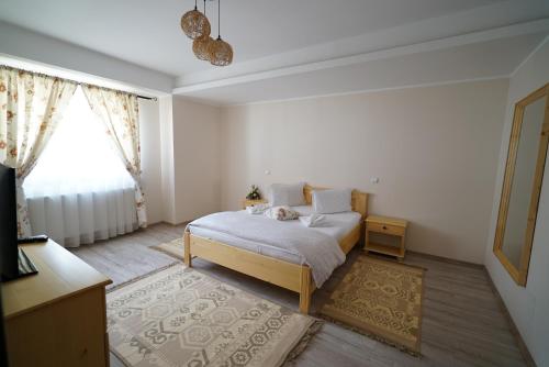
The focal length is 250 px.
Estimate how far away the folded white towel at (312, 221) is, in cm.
299.4
